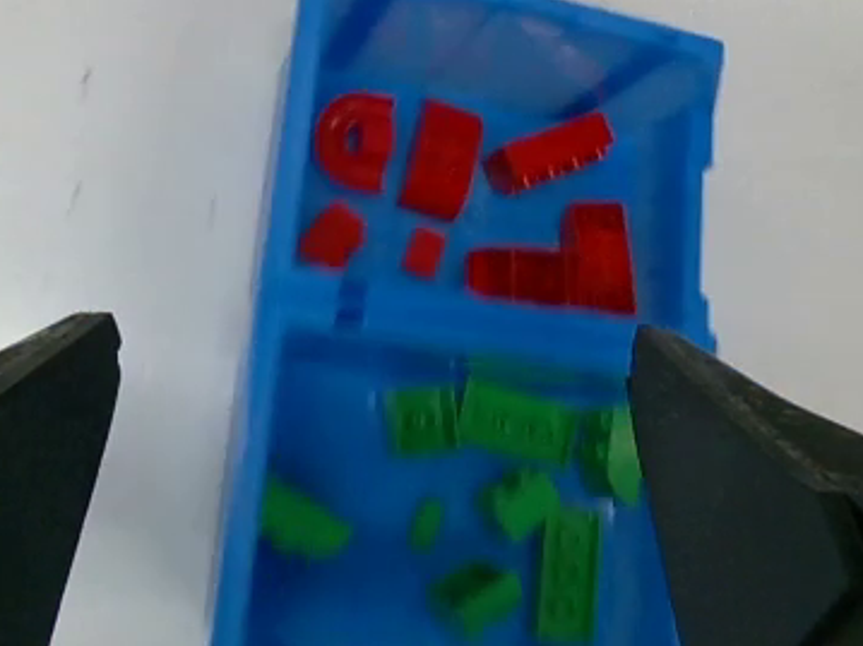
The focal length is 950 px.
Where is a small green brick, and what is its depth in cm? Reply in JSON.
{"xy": [506, 421], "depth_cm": 47.6}
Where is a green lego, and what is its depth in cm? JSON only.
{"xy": [568, 558], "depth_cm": 47.6}
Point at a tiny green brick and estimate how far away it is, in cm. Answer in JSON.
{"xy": [419, 414], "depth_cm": 46.1}
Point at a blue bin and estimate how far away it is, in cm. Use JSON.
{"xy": [340, 637], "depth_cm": 43.9}
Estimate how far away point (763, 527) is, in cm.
9.3
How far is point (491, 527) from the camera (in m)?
0.475
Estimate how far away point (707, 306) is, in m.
0.481
